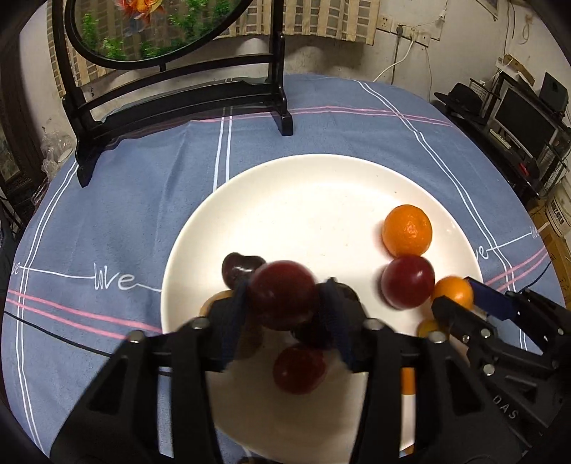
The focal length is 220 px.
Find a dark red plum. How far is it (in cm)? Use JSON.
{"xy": [282, 293], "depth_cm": 10.2}
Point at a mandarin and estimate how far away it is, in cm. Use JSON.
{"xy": [407, 230], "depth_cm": 15.0}
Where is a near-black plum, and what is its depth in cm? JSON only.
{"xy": [237, 267], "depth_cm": 14.1}
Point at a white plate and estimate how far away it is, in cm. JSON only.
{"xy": [321, 199], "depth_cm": 20.1}
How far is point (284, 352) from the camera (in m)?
0.111
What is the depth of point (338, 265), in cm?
17.0
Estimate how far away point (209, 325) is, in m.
0.075
